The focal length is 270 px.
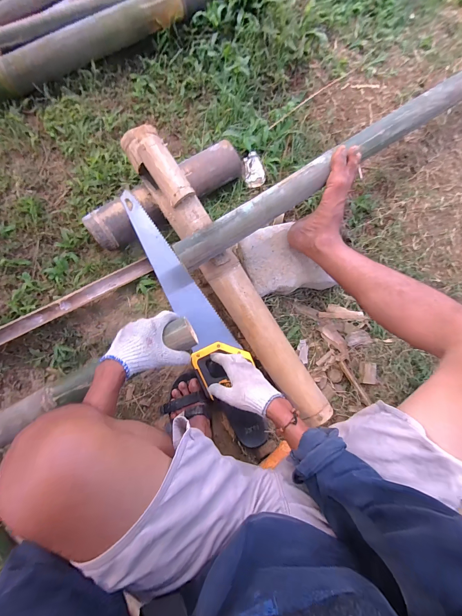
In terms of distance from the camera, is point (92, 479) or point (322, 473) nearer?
point (92, 479)

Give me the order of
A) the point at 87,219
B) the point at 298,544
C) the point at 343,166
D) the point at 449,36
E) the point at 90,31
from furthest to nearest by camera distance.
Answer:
the point at 449,36 → the point at 90,31 → the point at 87,219 → the point at 343,166 → the point at 298,544

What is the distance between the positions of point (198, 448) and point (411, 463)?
12.72 inches

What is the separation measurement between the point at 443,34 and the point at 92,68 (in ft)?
3.443

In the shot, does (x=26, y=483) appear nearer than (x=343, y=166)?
Yes

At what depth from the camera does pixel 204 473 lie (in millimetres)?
380

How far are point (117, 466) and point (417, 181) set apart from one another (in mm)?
932

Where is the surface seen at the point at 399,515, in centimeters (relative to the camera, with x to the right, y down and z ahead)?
(21.3, 26.1, 35.2)

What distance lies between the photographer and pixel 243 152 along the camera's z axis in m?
0.802

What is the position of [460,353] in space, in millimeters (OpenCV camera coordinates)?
(347, 69, 415)

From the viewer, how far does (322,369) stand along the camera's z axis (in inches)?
29.23

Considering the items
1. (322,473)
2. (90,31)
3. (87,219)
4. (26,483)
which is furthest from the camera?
(90,31)

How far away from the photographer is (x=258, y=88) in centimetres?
80.5

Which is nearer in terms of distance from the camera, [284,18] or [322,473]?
[322,473]

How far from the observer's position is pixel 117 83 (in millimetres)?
805

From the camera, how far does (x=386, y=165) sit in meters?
0.758

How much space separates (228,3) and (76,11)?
43.0cm

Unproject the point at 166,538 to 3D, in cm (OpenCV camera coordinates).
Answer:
(-7.0, 24.9, 30.0)

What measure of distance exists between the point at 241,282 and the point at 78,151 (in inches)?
24.29

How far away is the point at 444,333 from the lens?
0.442 m

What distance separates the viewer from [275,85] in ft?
2.657

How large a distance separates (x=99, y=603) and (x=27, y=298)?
0.671 m

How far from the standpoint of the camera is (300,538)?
35.1cm
